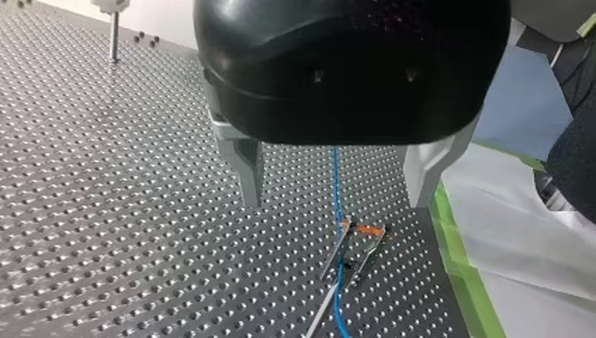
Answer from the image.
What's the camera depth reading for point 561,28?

It's about 125.4 centimetres away.

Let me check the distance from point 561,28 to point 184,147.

They're about 120.4 centimetres apart.

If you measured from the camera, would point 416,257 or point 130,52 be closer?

Pretty sure it's point 416,257.

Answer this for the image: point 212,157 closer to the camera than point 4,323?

no

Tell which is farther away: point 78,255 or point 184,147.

Looks like point 184,147.

